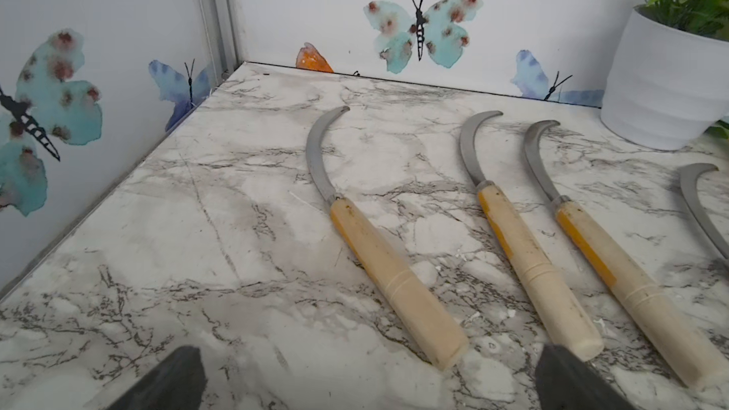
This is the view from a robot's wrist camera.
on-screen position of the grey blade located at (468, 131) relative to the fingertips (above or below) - above
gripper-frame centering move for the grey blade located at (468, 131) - 10.9 centimeters right, 4.1 centimeters down
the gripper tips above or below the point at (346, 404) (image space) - above
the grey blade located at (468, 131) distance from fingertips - 29.5 centimeters
